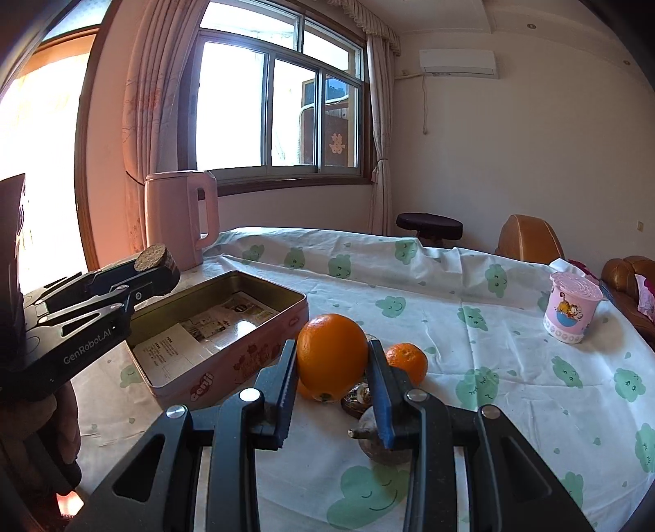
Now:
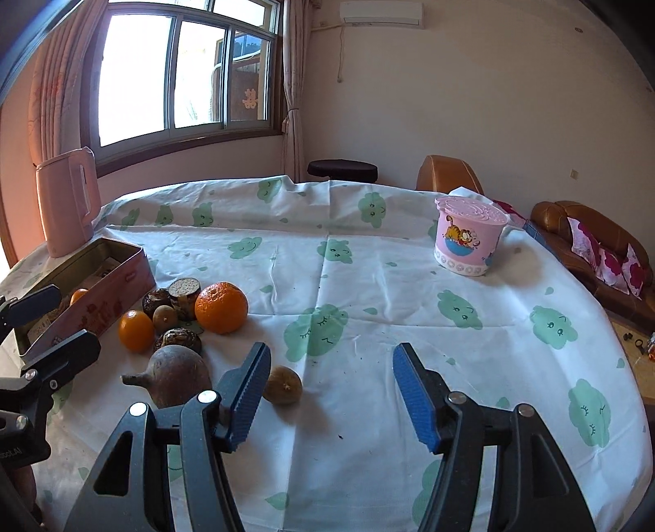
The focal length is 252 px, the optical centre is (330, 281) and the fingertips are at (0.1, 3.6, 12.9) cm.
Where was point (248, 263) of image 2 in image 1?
[403, 323]
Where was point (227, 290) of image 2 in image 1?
[416, 352]
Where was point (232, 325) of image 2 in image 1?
[417, 382]
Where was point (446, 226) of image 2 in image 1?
[559, 301]
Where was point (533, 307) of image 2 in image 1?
[616, 369]
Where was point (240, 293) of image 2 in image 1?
[423, 355]
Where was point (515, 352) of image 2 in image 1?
[603, 405]
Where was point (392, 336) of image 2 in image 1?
[528, 393]
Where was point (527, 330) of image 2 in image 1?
[611, 388]
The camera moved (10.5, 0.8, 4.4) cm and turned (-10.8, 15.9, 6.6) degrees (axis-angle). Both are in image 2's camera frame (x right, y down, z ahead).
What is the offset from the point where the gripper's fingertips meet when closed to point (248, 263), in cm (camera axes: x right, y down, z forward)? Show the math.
Same point in image 1: (403, 323)
Lens distortion: too large to triangulate
Depth by eye ≈ 29.1 cm
Right of the camera ≈ -9.9 cm
Down from the camera ≈ -2.2 cm
From the fingertips = (right, down, depth) - fingertips = (-9.9, -2.2, 29.1) - (0.1, 3.6, 12.9) = (-10.0, -5.8, 16.2) cm
Would the fingertips close on that exact spot? no
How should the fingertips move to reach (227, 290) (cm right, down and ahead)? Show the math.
Same point in image 1: (416, 352)
Lens distortion: too large to triangulate
Depth by eye ≈ 19.6 cm
Right of the camera ≈ -8.5 cm
Down from the camera ≈ 0.7 cm
From the fingertips = (right, down, depth) - fingertips = (-8.5, 0.7, 19.6) - (0.1, 3.6, 12.9) = (-8.6, -2.9, 6.7) cm
Would the fingertips close on that exact spot? no
